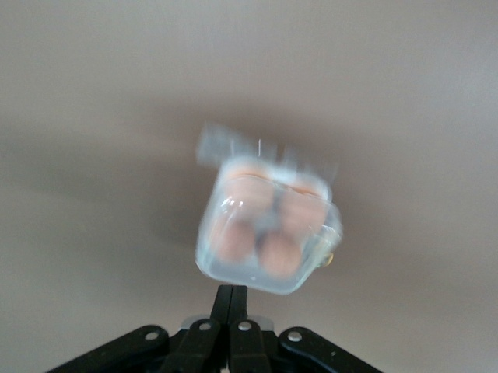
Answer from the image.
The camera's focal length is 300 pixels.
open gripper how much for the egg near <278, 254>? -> Around 40 mm across.
